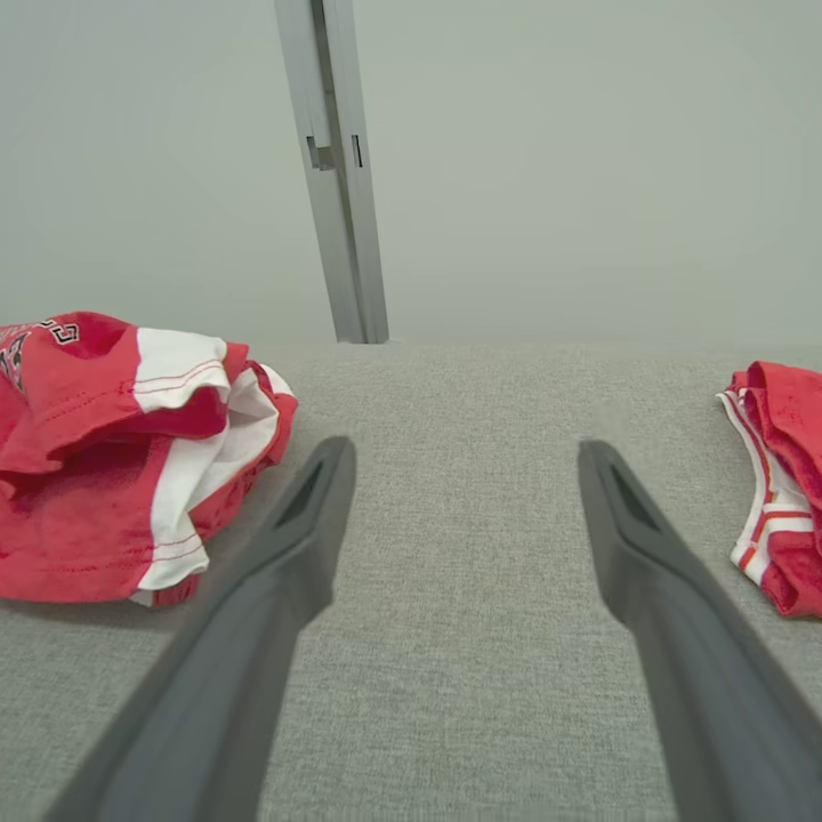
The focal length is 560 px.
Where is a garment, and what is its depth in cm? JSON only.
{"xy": [123, 418], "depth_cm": 21.0}
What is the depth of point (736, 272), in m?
0.707
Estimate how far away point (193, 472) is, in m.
0.226
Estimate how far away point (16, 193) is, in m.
0.732
